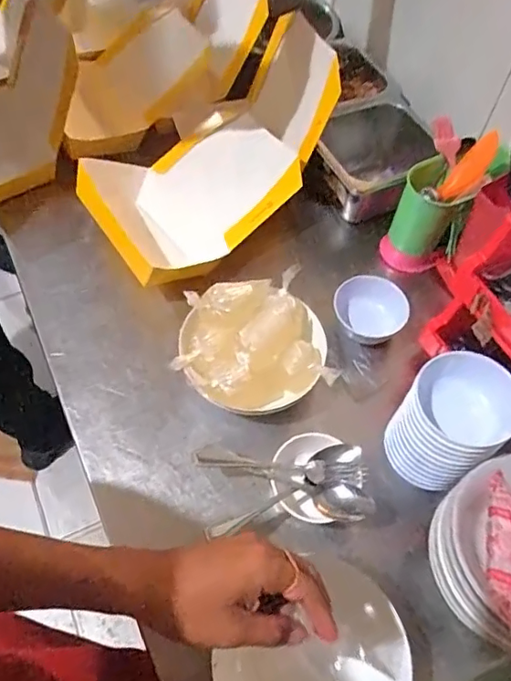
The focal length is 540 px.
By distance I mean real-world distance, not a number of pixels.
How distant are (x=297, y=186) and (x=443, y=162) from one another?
19.1cm

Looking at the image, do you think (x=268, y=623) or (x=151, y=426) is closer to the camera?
(x=268, y=623)

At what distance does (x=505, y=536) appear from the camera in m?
0.460

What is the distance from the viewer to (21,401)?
1.337m

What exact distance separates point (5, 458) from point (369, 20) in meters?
1.491

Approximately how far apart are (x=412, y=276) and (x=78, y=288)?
471 millimetres

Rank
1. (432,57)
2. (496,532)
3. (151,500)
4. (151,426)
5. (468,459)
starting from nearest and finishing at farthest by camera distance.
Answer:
(496,532) → (468,459) → (151,500) → (151,426) → (432,57)

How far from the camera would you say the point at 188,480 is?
595mm

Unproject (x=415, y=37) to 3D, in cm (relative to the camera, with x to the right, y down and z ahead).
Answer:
(23.5, -44.4, 79.8)

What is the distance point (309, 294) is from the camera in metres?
0.819

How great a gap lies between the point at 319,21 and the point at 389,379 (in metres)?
0.716

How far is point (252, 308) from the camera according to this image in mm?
636

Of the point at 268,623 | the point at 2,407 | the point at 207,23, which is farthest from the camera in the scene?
the point at 2,407

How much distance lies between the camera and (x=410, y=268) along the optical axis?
79.2 cm

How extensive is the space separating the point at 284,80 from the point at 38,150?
2.029 ft

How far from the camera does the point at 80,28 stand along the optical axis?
100.9 cm

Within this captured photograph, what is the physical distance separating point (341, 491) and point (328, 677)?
0.518 feet

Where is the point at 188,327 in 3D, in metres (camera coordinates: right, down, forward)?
(-0.079, -0.016, 0.643)

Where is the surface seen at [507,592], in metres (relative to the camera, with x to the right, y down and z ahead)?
(0.197, 0.197, 0.425)

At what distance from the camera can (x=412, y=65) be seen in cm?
80.2

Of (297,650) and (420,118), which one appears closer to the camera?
(297,650)

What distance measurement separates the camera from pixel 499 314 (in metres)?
0.540

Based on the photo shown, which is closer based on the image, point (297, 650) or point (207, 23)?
point (297, 650)
